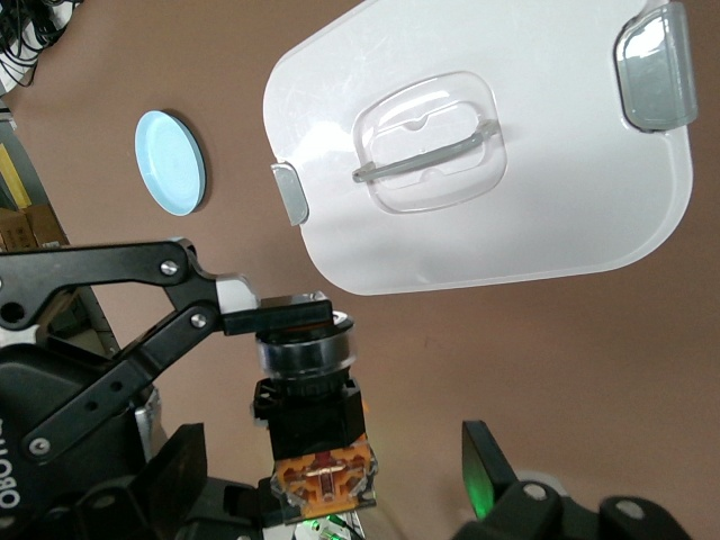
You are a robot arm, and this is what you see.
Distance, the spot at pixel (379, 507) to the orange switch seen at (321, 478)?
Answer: 77.6 centimetres
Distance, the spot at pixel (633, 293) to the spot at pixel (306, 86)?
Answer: 37.6 centimetres
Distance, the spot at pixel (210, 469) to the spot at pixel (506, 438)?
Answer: 94.6 centimetres
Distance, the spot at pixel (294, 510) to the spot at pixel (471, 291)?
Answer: 42.4 centimetres
